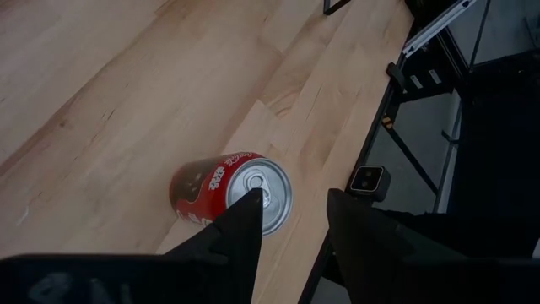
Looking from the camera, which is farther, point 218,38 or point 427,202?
point 427,202

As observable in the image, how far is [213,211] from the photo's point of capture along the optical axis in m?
0.183

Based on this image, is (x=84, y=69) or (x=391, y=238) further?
(x=84, y=69)

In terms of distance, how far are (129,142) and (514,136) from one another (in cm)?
283.2

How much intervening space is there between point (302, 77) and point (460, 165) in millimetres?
2547

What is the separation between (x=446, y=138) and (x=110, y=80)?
2.789 m

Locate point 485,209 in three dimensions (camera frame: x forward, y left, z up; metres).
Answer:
(2.029, -1.606, -0.409)

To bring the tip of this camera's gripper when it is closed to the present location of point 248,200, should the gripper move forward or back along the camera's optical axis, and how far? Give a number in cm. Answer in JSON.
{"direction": "back", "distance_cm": 1.8}

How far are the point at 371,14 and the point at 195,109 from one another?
15.76 inches

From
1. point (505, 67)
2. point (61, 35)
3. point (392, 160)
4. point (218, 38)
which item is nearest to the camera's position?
point (61, 35)

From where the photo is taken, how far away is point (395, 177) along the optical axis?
1936 millimetres

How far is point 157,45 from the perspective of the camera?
0.913ft

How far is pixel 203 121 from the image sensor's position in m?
0.300

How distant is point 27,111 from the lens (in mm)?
216

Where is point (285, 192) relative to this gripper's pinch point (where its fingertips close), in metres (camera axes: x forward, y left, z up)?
(0.094, 0.000, -0.009)

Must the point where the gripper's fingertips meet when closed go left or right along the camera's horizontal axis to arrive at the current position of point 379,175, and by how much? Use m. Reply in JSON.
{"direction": "right", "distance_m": 0.144}

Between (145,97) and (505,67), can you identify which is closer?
(145,97)

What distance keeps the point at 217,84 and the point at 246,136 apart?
0.069m

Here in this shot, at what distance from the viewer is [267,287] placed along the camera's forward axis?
0.328 m

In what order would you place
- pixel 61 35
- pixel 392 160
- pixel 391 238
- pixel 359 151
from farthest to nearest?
pixel 392 160
pixel 359 151
pixel 61 35
pixel 391 238

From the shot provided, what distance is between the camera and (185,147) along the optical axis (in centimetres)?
28.6

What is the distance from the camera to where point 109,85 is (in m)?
0.250

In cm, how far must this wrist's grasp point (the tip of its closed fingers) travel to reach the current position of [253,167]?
8.5

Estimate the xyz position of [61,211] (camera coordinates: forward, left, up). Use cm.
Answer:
(22.3, 17.4, -4.7)

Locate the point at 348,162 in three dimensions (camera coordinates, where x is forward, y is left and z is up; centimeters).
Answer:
(43.1, -12.2, -1.3)

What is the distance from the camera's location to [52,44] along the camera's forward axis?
0.229 m

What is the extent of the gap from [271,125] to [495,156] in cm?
258.5
